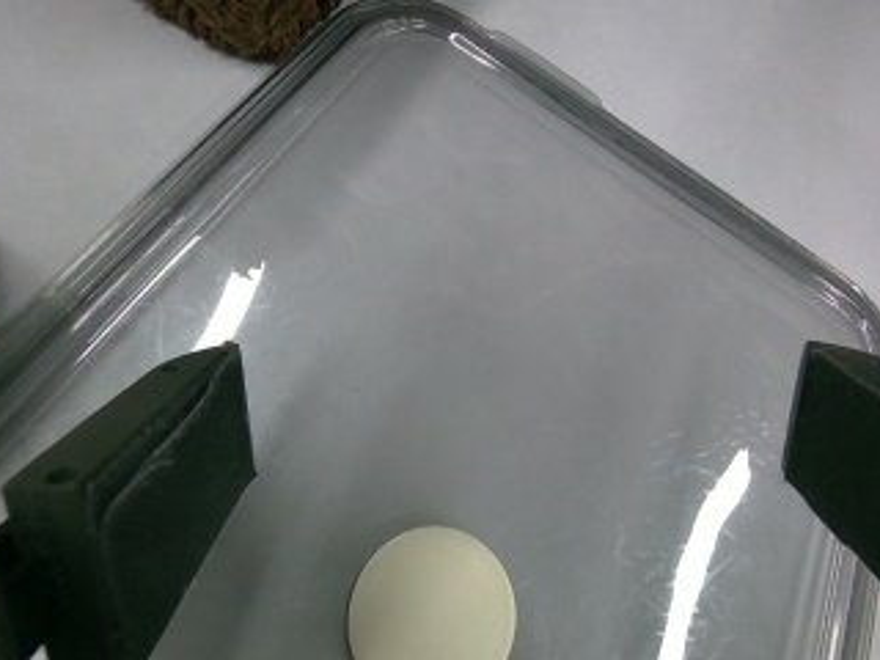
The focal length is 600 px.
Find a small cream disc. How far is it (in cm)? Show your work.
Location: (433, 600)
Endpoints: (353, 594), (512, 594)
Span in pixels = 512 - 353 = 159 px
True span: about 3.4 cm
Depth = focal length * true span / span in pixels = 600 * 3.4 / 159 = 12.8 cm
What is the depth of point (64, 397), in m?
0.119
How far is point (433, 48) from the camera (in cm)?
17.9
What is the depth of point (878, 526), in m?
0.064
